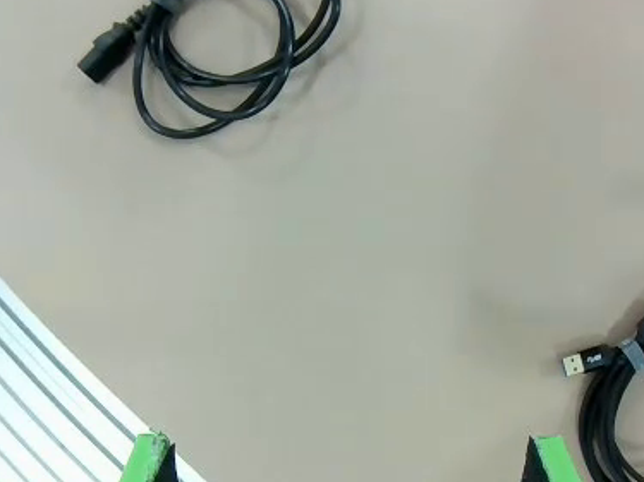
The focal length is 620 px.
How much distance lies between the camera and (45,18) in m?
0.43

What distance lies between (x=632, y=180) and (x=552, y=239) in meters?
0.07

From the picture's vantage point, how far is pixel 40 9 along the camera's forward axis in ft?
1.40

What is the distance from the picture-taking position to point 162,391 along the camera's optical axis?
39.2 cm

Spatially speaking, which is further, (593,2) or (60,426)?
(60,426)

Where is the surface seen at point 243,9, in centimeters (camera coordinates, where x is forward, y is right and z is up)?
(41.3, -5.5, 16.3)

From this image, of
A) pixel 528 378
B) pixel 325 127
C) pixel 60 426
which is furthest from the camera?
pixel 60 426

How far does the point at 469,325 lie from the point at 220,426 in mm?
173

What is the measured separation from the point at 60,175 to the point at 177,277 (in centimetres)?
11.6

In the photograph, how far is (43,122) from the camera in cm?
41.8

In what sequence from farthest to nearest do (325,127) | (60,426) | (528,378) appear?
(60,426), (325,127), (528,378)

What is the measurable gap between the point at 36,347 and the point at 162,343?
0.23 metres

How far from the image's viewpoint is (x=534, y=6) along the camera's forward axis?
398 mm

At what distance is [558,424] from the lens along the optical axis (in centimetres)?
37.1

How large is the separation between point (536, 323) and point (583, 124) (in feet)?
0.45

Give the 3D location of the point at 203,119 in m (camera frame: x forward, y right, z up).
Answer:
(0.408, -0.079, 0.083)

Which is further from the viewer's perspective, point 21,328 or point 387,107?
point 21,328

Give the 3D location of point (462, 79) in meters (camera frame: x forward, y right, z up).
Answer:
(0.397, 0.093, 0.108)

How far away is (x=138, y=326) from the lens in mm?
398

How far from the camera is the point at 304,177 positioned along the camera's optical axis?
398 mm

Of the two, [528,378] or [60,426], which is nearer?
[528,378]

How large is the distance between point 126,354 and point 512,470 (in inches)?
10.51

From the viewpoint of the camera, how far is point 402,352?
0.38 m
